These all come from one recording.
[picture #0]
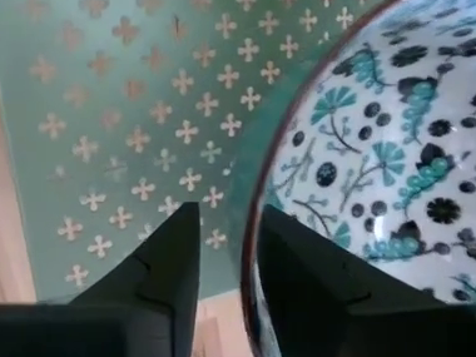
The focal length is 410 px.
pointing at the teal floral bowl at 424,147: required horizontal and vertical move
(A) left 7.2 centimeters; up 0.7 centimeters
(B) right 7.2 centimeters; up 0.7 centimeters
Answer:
(B) right 7.2 centimeters; up 0.7 centimeters
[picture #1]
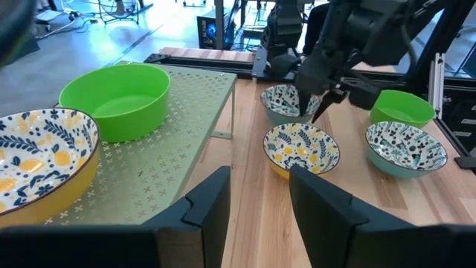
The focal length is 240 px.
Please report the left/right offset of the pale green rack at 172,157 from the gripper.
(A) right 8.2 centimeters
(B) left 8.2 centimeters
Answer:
(B) left 8.2 centimeters
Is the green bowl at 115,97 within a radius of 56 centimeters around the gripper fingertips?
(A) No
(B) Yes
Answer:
(B) Yes
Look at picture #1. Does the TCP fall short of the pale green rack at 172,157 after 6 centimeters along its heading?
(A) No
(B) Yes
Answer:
(B) Yes
